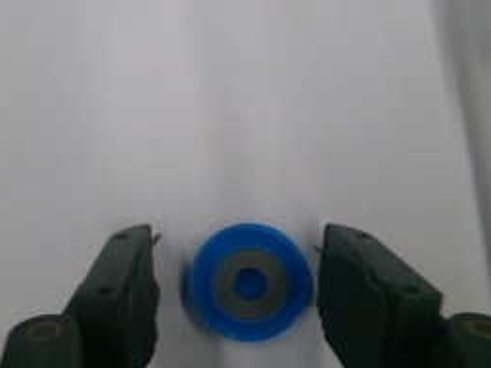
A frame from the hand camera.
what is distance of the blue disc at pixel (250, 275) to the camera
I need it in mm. Its depth is about 103 mm.
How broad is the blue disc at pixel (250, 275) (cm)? 2.9 cm, roughly.
